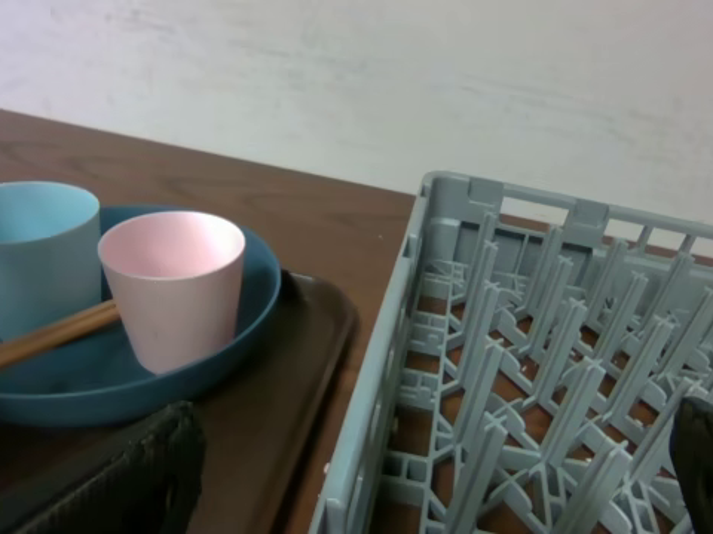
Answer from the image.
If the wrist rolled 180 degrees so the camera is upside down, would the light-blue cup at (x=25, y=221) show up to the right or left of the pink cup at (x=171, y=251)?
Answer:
Right.
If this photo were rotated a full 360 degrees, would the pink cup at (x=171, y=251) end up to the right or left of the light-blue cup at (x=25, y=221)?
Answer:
Right.
